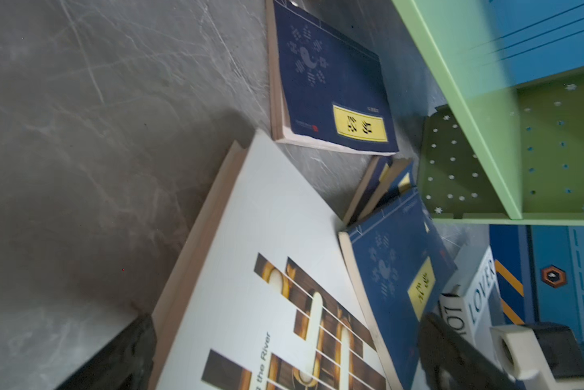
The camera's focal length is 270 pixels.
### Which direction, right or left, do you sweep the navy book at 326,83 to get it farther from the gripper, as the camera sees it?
right

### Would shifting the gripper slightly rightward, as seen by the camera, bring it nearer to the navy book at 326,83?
yes

